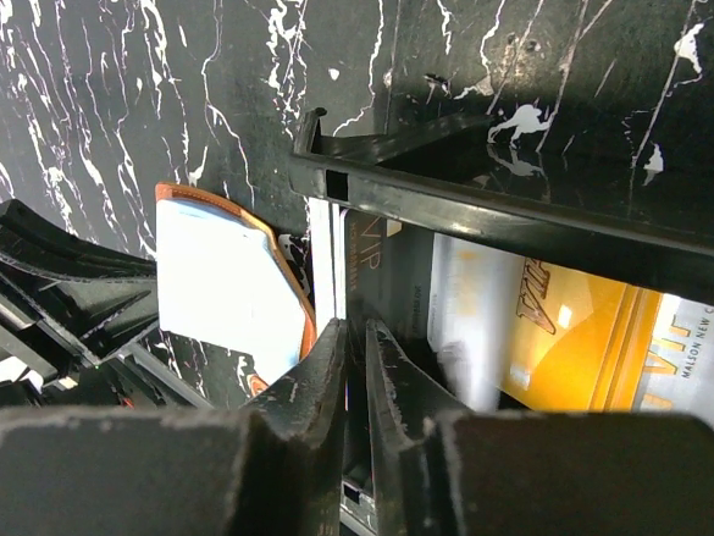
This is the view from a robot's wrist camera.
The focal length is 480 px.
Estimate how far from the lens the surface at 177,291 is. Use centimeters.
29.5 centimeters
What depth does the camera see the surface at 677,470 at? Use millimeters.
32 millimeters
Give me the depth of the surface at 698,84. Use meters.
0.125 meters
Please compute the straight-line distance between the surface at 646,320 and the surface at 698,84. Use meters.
0.067 meters
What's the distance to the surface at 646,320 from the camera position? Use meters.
0.141 meters
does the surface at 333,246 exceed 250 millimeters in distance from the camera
no
